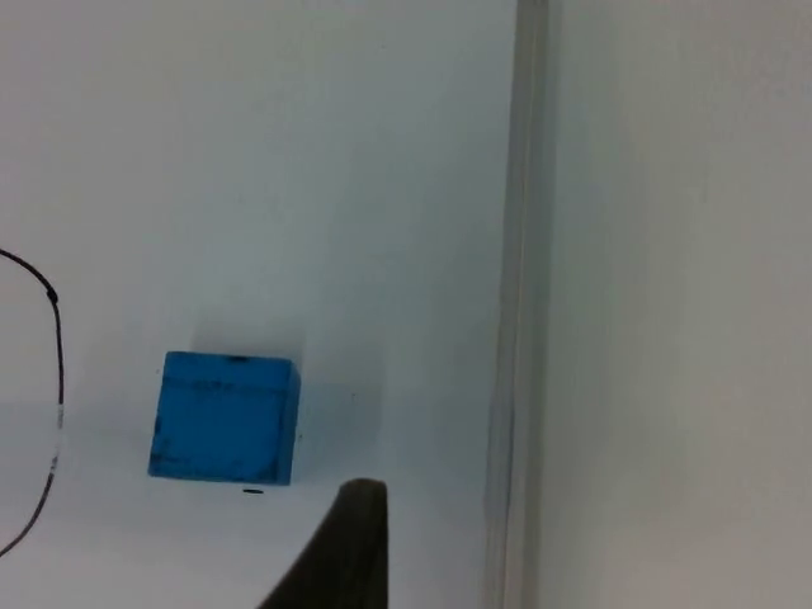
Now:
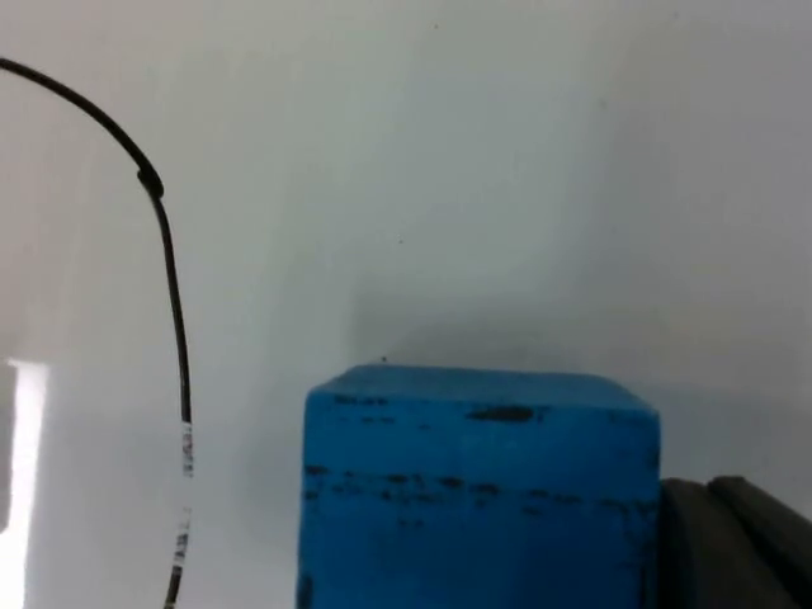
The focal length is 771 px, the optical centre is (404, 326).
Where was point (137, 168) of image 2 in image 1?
[46, 290]
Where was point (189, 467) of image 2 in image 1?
[60, 424]
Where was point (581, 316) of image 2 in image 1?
[247, 350]
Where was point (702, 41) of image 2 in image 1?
[296, 239]
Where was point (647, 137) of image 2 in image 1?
[275, 276]
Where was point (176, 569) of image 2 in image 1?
[51, 476]
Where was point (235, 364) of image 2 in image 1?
[86, 377]
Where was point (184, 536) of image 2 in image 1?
[56, 459]
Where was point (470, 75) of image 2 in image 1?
[201, 251]
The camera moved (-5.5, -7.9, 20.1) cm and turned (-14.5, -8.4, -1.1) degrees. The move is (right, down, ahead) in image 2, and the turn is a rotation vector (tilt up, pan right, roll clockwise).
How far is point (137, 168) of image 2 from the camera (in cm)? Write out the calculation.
Same point in image 1: (46, 290)
Lens distortion: small
Without the rotation = (46, 290) rotated by (14.5, 8.4, 1.1) degrees = (166, 89)
Disparity in y = 89 - 168 = -79 px
Pixels from centre = 89 - 326 = -237 px
Depth = (focal length · move down - pixels from centre · move ahead) / disparity = (771 · (-7.9) - (-237) · 20.1) / (-79) = (-6090.9 - (-4763.7)) / (-79) = -1327.2 / (-79) = 16.8 cm
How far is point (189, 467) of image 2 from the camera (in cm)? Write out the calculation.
Same point in image 1: (60, 424)
Lens distortion: small
Without the rotation = (60, 424) rotated by (14.5, 8.4, 1.1) degrees = (188, 222)
Disparity in y = 222 - 467 = -245 px
Pixels from centre = 222 - 326 = -104 px
Depth = (focal length · move down - pixels from centre · move ahead) / disparity = (771 · (-7.9) - (-104) · 20.1) / (-245) = (-6090.9 - (-2090.4)) / (-245) = -4000.5 / (-245) = 16.3 cm
